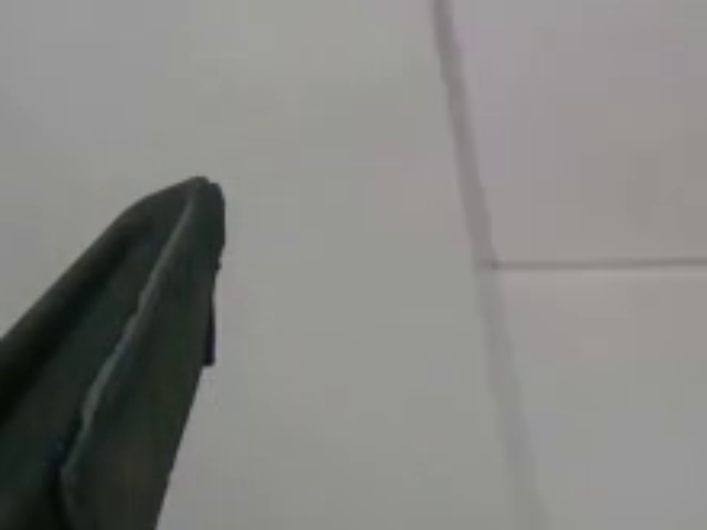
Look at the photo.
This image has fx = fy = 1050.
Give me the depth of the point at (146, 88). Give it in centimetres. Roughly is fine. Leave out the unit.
49

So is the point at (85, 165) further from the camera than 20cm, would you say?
Yep

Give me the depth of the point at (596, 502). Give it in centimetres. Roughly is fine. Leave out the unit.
60

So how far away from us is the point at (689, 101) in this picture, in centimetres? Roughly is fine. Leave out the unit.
43

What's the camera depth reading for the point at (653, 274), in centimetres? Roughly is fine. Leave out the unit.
49

